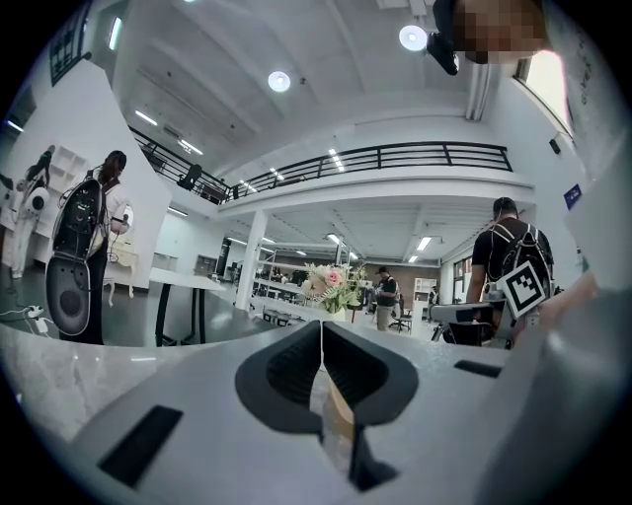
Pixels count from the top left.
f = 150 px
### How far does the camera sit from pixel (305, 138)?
I'd estimate 3.67 m.

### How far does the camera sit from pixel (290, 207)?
I'd estimate 2.98 m.

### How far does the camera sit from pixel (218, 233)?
I'd estimate 5.50 m.

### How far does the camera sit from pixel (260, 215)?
I'd estimate 3.29 m.

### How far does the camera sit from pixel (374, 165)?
I'd estimate 2.53 m.

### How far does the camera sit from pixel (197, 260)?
I'd estimate 4.75 m.

